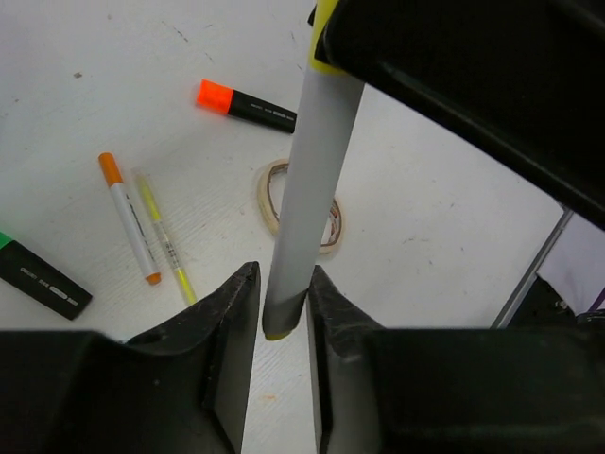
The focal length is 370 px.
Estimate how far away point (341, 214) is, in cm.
38.0
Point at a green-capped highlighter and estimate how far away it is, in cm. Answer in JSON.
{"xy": [24, 270], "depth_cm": 28.0}
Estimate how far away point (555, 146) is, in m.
0.070
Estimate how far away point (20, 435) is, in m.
0.029
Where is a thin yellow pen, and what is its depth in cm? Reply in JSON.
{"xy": [146, 193], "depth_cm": 33.1}
